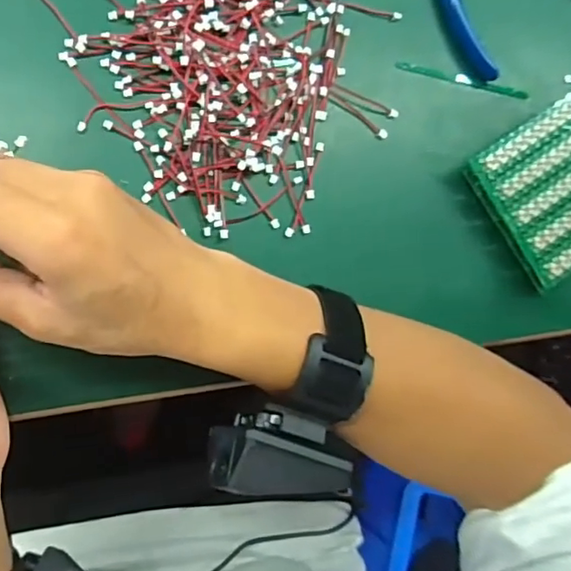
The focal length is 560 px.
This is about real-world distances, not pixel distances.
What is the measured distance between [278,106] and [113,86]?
0.304 feet

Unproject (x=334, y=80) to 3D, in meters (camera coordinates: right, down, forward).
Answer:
(0.025, -0.121, 0.330)

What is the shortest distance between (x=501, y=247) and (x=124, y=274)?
9.52 inches

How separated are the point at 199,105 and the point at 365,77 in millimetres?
102

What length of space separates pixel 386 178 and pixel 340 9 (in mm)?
104

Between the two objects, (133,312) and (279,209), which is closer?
(133,312)

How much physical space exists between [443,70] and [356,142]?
2.89 inches

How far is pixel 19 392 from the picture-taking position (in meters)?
0.274

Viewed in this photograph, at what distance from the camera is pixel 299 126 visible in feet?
1.058

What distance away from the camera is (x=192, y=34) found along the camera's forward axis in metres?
0.301

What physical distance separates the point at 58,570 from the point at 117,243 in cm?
17.5

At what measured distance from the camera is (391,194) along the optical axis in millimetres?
337

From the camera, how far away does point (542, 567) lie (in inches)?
10.96

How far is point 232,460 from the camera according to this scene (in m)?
0.252

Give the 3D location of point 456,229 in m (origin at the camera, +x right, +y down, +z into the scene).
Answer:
(0.097, -0.035, 0.348)

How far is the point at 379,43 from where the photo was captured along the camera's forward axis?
0.343 m

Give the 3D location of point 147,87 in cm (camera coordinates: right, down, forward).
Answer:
(-7.8, -11.0, 29.9)

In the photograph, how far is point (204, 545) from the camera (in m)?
0.449

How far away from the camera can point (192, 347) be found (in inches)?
9.34
